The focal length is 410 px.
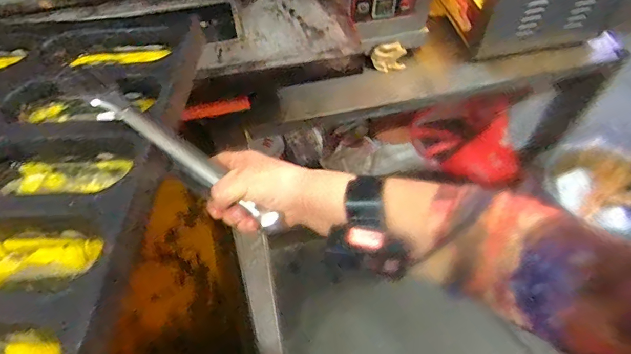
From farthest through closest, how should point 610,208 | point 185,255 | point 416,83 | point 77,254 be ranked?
point 610,208 → point 416,83 → point 185,255 → point 77,254

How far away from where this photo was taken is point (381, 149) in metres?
1.37

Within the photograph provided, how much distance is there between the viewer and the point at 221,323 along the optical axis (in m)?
0.66

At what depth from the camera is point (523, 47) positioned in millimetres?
1047

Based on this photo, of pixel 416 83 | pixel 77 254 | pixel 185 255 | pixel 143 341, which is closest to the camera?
pixel 77 254

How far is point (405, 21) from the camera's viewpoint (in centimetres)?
97.4

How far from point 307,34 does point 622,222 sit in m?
1.18

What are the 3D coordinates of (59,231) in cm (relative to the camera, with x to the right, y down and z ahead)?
(-24.7, 5.3, 39.5)

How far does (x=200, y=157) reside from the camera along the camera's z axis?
1.358 feet

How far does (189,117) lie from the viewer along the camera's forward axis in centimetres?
75.1

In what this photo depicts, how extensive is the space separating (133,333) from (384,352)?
0.92m

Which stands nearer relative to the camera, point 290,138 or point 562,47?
point 562,47

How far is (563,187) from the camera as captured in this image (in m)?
1.38

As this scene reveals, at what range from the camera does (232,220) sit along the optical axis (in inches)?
15.99

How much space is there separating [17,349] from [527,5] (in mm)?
1102

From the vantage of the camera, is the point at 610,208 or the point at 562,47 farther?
the point at 610,208

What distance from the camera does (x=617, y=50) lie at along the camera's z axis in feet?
3.48

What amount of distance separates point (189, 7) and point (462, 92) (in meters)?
0.80

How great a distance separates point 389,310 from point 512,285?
3.448ft

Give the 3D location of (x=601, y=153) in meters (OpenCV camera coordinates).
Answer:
(0.896, -0.073, 1.284)

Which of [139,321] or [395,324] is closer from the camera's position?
[139,321]

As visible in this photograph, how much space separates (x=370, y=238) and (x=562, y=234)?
0.473ft

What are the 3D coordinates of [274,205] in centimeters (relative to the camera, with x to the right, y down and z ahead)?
(-3.9, 2.7, 38.5)
